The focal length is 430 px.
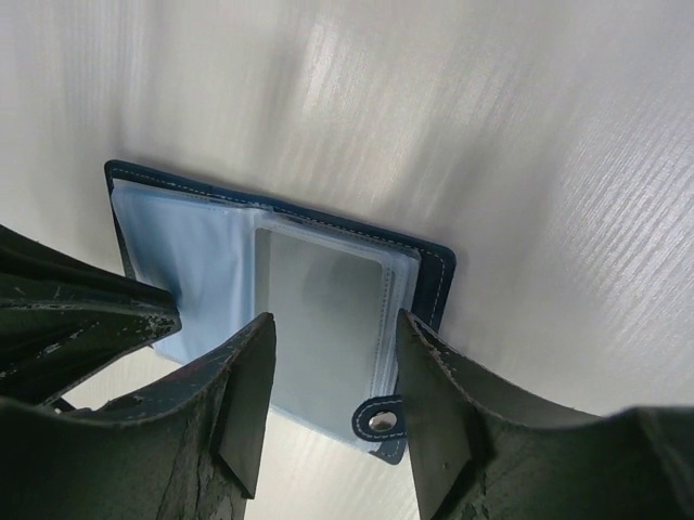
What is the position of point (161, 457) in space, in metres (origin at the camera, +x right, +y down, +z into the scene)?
(-0.023, 0.024, 0.053)

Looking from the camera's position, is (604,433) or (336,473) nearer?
(604,433)

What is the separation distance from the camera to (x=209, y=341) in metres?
0.205

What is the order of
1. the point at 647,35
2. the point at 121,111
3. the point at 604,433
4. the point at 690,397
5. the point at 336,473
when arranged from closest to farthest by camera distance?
the point at 604,433, the point at 647,35, the point at 690,397, the point at 121,111, the point at 336,473

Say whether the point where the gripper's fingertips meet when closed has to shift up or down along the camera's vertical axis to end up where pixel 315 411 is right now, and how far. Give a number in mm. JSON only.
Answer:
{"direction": "down", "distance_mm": 47}

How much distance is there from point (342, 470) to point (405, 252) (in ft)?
0.408

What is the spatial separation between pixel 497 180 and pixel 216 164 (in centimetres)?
11.1

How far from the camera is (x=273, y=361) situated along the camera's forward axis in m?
0.142

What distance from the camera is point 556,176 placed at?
0.126 m

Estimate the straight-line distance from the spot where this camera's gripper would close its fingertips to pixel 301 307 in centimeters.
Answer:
2.9

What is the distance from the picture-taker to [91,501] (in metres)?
0.044

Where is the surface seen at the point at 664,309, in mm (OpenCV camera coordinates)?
(95, 14, 126)

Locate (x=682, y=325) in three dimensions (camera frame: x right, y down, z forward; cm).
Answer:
(10.0, 1.9, 12.5)

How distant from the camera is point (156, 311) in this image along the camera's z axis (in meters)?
0.188

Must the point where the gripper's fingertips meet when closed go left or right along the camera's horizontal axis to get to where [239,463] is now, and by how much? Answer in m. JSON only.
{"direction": "left", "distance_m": 0.020}

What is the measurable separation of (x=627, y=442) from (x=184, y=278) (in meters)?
0.188

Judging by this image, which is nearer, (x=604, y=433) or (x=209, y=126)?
(x=604, y=433)

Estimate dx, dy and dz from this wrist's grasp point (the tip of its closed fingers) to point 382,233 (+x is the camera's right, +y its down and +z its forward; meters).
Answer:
(0.017, -0.031, 0.006)

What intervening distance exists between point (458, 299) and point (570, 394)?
0.051 metres

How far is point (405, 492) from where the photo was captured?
0.197 metres

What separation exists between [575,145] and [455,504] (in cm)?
10.1

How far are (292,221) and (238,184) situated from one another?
0.030 metres

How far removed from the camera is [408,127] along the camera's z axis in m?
0.139

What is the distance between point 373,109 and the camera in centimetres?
14.1

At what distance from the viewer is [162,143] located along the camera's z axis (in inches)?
7.24

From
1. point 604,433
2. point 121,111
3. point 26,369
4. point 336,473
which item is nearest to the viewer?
point 604,433

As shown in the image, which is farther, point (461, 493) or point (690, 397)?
point (690, 397)
